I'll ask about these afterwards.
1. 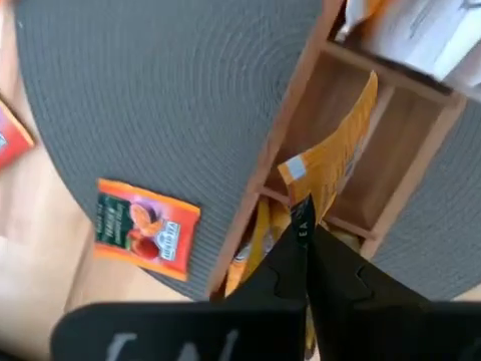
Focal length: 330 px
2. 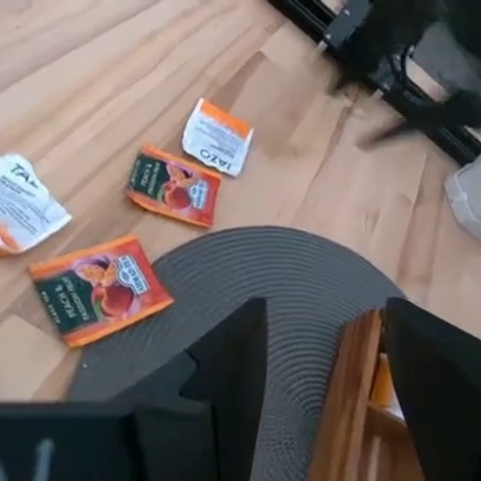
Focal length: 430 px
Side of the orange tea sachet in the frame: left.
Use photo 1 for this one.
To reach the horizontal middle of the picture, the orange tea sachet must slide right.
